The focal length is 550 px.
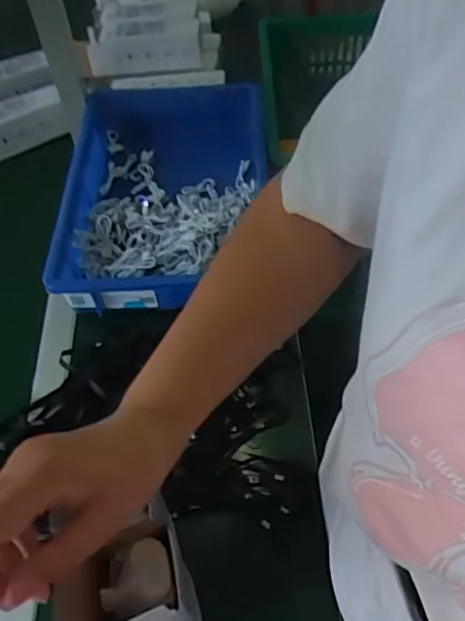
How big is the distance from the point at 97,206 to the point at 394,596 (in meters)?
0.678

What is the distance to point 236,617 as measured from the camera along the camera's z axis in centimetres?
52.2

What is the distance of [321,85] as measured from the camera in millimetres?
1196

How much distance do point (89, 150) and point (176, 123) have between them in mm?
153

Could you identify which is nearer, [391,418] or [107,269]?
[391,418]

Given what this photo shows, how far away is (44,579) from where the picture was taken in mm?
279

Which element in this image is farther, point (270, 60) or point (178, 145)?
point (270, 60)

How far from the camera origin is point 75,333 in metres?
0.732

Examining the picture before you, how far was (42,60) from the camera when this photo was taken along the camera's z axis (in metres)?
1.041

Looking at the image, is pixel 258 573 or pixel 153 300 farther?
pixel 153 300

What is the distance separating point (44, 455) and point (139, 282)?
0.421 meters

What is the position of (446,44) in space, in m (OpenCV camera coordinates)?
(0.079, -0.098, 0.209)

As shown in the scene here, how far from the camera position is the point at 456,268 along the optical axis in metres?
0.205

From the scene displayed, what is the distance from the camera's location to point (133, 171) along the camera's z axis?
921 mm

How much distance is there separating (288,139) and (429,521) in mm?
1127

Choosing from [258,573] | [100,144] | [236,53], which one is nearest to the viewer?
[258,573]

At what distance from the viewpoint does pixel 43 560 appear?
0.916ft

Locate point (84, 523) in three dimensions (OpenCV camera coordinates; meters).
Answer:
(-0.078, 0.113, 0.290)

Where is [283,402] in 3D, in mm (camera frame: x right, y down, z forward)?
(61, 111, 658)

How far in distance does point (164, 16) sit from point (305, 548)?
0.908m

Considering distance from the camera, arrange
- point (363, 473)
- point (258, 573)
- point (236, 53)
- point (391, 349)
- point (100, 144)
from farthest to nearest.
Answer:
point (236, 53)
point (100, 144)
point (258, 573)
point (363, 473)
point (391, 349)

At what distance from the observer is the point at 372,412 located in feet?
0.772
